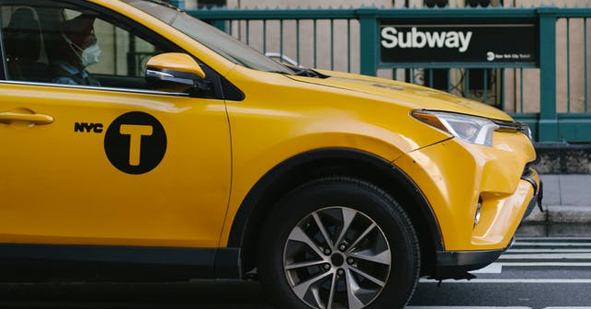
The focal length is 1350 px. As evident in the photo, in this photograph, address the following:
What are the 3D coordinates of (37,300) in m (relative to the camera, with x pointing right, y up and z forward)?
(-1.40, -0.79, 7.46)

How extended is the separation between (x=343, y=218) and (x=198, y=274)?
28.2 inches

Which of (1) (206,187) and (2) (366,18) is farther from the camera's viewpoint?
(2) (366,18)

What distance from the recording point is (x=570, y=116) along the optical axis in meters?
12.1

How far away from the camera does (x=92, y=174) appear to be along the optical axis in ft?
20.6

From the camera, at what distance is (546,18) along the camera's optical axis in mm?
11988

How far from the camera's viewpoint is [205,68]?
20.7ft

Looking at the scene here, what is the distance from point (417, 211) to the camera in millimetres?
6278

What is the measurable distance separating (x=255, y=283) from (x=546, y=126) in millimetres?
5092

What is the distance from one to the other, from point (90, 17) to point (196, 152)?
35.3 inches

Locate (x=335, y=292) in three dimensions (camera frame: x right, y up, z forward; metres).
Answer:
(0.18, -0.64, 6.27)

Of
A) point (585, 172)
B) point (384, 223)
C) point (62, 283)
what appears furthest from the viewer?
point (585, 172)

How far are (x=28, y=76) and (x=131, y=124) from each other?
59 centimetres

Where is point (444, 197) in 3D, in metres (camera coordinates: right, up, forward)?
(0.68, -0.20, 6.18)

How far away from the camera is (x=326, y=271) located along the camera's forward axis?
20.5 ft

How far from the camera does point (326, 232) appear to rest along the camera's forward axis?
6227 mm

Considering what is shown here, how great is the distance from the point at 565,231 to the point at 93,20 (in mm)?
4730

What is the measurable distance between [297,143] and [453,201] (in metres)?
0.76

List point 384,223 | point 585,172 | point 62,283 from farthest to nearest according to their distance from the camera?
point 585,172 > point 62,283 > point 384,223

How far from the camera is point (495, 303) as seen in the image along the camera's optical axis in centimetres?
711

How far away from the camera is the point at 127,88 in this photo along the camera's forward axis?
6.39 metres

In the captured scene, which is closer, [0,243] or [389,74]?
[0,243]

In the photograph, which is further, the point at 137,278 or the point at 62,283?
the point at 62,283
